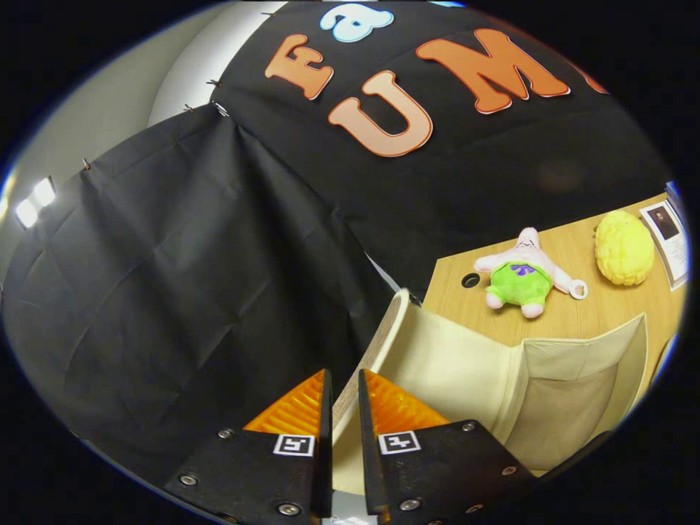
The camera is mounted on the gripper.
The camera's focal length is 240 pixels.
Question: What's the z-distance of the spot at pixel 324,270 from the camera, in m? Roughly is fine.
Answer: 0.90 m

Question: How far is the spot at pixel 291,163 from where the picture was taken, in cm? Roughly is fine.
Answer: 88 cm

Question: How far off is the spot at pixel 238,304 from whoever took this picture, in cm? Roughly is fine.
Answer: 64 cm

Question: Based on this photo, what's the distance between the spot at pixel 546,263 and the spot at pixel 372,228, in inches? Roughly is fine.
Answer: 28 in

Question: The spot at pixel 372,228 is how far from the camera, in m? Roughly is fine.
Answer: 0.97 m

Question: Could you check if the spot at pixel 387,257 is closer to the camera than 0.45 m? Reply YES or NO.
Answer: NO

